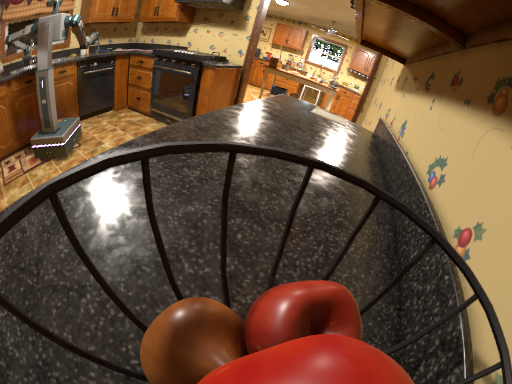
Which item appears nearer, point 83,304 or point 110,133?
point 83,304

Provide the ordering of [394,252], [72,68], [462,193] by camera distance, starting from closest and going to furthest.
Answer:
[462,193]
[394,252]
[72,68]

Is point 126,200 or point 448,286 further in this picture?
point 126,200

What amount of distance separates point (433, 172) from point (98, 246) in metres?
0.612

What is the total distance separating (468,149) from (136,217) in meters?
0.555

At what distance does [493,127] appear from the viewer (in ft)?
0.588

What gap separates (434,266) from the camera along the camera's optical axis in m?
0.223

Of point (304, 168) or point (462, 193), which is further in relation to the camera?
point (304, 168)

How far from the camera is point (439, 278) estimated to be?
200mm

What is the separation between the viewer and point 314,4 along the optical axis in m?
3.095

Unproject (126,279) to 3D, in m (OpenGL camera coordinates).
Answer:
(-0.148, -0.100, -0.205)

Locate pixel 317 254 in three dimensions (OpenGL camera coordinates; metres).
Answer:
(0.093, -0.095, -0.311)

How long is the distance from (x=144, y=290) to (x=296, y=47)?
6862 mm

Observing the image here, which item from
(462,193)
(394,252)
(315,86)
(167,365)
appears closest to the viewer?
(167,365)

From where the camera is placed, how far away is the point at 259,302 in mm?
123

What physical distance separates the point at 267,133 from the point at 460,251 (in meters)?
0.572

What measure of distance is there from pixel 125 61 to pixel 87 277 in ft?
11.056

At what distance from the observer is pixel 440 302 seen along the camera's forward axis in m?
0.174

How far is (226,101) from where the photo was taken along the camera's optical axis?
8.272ft

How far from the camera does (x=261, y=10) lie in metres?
1.919

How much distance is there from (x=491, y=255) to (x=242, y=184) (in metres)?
0.410

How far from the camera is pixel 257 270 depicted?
26.6 centimetres

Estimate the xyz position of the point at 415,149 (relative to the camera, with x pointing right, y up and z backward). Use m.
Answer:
(0.458, 0.122, -0.499)
